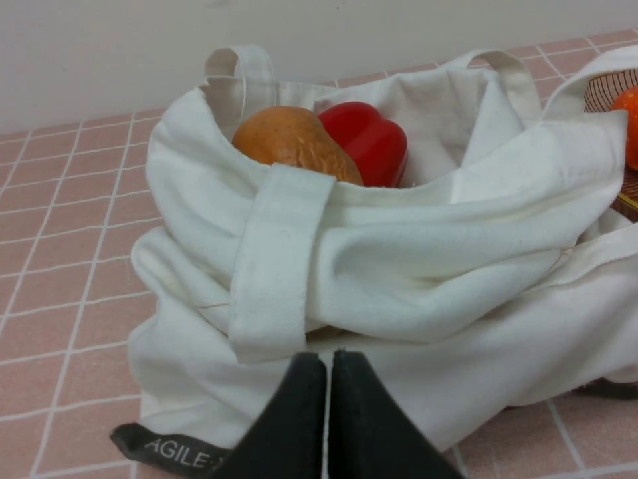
Q1. What's the depth to the bag at (420, 292)?
A1. 20.9 centimetres

Q2. When you look at this photo, can you tell me which of the two, point (61, 158) or the potato at (293, 143), is positioned farther away from the camera that took it?
A2. Point (61, 158)

Q3. What's the range from the camera to point (187, 273)?
A3. 22.9 centimetres

Q4. Estimate the distance from the camera to point (504, 65).
A4. 37.3 centimetres

